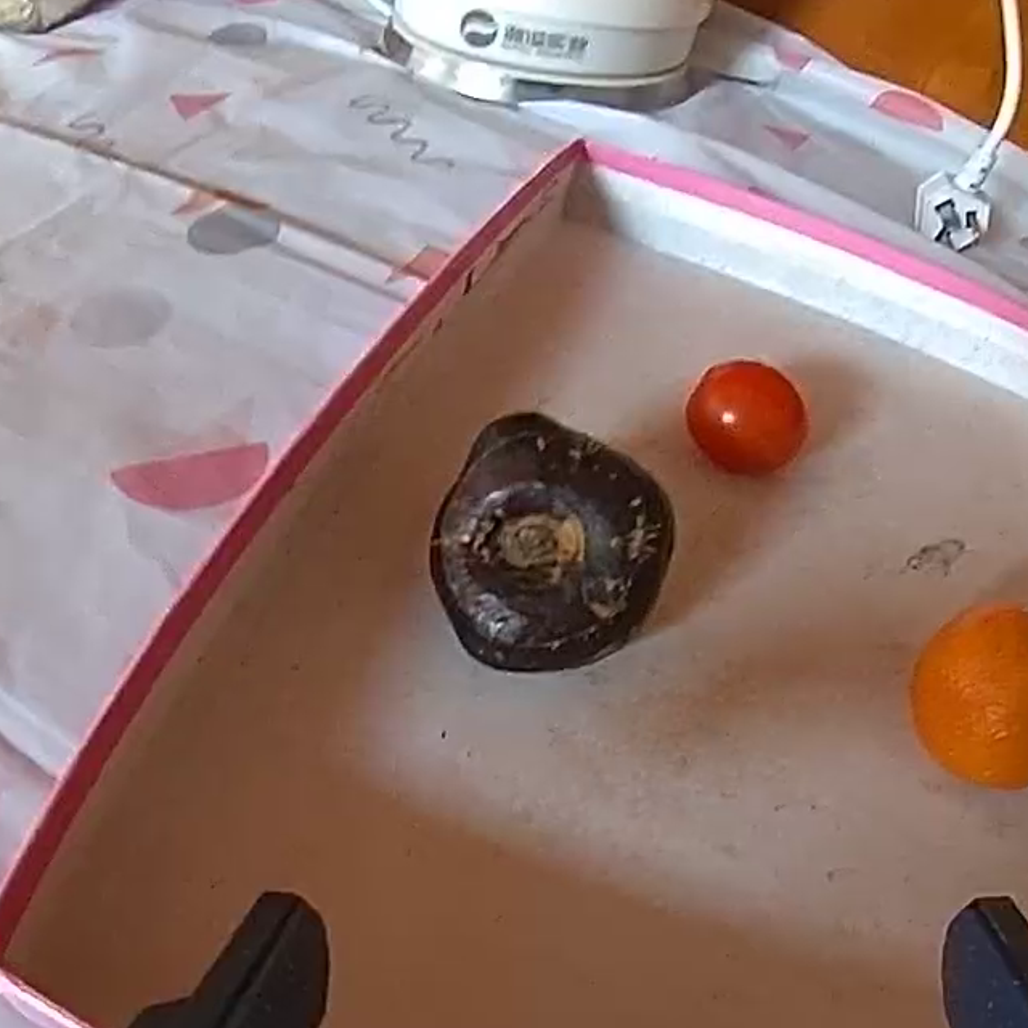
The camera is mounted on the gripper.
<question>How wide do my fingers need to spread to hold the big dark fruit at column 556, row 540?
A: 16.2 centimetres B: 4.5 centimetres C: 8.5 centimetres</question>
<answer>B</answer>
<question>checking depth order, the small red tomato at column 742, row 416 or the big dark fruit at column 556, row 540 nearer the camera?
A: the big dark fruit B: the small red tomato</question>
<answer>A</answer>
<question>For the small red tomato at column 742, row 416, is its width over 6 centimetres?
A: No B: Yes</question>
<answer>A</answer>
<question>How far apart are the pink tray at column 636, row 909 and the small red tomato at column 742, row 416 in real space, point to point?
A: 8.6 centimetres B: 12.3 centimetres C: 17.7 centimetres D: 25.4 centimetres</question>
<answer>B</answer>
